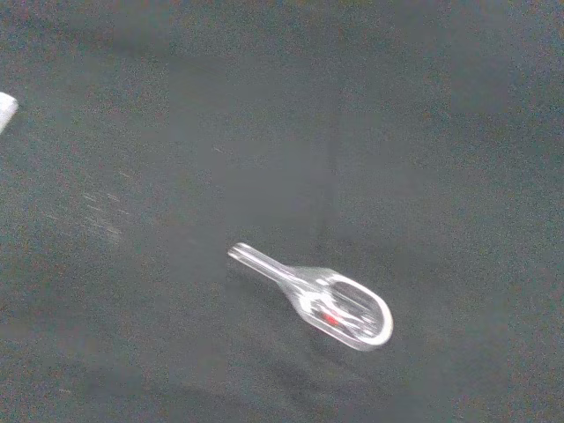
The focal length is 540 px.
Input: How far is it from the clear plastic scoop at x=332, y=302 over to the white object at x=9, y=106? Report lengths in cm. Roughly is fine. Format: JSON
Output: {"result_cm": 28}
